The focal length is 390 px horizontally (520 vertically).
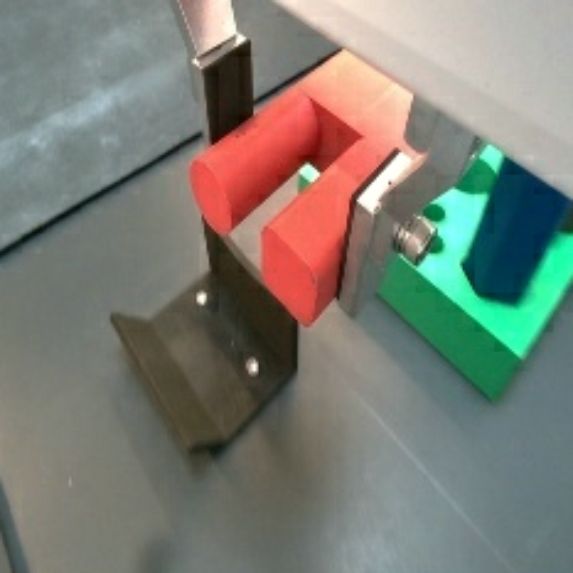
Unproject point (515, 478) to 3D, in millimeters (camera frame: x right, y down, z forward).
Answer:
(168, 106, 285)

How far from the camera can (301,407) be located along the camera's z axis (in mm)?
313

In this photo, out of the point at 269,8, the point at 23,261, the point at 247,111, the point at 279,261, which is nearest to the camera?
the point at 279,261

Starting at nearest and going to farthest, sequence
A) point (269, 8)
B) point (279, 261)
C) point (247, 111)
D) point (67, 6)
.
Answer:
1. point (279, 261)
2. point (247, 111)
3. point (67, 6)
4. point (269, 8)

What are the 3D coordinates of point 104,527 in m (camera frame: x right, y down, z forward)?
(-0.130, 0.129, 0.265)

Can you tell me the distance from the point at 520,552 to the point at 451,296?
0.139 metres

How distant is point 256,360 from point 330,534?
0.385 ft

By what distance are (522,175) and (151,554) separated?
0.310 metres

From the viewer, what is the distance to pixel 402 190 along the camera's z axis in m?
0.109

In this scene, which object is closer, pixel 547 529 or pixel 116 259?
pixel 547 529

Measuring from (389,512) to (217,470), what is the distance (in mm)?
127

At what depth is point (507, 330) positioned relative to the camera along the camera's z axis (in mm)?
290

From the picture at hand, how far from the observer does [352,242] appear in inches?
4.74

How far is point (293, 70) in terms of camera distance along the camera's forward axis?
0.581 metres

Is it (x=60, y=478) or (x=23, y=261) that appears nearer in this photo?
(x=60, y=478)

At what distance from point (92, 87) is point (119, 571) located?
1.302ft

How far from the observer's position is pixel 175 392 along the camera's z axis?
0.959 feet

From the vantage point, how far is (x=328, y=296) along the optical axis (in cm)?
13.4

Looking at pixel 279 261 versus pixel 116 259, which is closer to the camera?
pixel 279 261

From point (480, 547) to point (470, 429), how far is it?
0.216 feet

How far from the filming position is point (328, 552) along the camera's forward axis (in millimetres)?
259

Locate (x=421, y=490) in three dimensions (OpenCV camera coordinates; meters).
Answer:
(0.098, 0.111, 0.280)

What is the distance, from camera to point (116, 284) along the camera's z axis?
1.247ft
